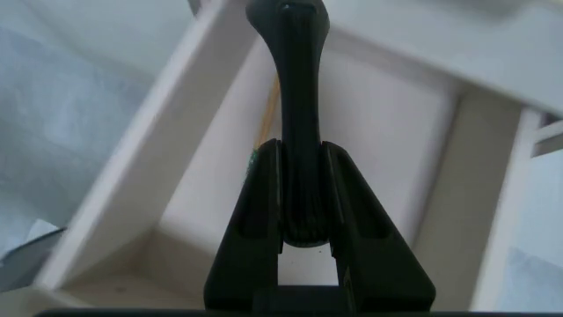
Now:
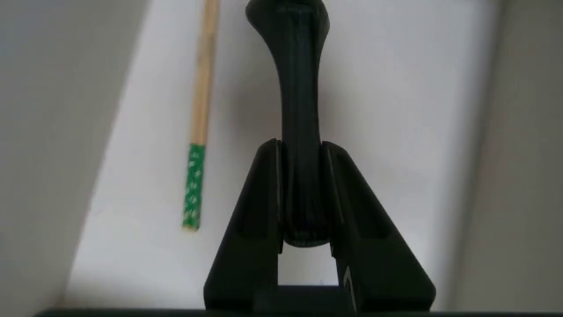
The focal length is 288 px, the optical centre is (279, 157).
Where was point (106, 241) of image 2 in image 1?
[188, 198]
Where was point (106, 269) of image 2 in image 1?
[184, 215]
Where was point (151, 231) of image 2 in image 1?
[216, 197]
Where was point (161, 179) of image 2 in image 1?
[229, 166]
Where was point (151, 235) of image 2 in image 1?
[216, 200]
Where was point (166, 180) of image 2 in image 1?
[232, 168]
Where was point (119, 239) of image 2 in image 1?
[196, 198]
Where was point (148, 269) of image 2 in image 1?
[209, 221]
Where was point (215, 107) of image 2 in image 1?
[271, 130]
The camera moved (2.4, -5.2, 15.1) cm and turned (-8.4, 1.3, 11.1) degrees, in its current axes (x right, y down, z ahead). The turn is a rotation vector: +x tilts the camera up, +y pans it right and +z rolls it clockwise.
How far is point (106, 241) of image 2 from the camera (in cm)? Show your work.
In image 1: (188, 198)
Lens distortion: small
With the camera's turn undone = (188, 198) rotated by (8.4, -1.3, -11.1) degrees = (188, 173)
Shift in x = 188 - 106 = 82 px
Pixels from centre = 188 - 279 = -91 px
Depth = (focal length * move right - pixels from centre * move ahead) / shift = (288 * 2.4 - (-91) * 15.1) / 82 = (691.2 - (-1374.1)) / 82 = 2065.3 / 82 = 25.2 cm
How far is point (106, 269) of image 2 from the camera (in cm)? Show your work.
In image 1: (184, 215)
Lens distortion: small
With the camera's turn undone = (184, 215) rotated by (8.4, -1.3, -11.1) degrees = (188, 190)
Shift in x = 188 - 106 = 82 px
Pixels from centre = 188 - 279 = -91 px
Depth = (focal length * move right - pixels from centre * move ahead) / shift = (288 * 2.4 - (-91) * 15.1) / 82 = (691.2 - (-1374.1)) / 82 = 2065.3 / 82 = 25.2 cm
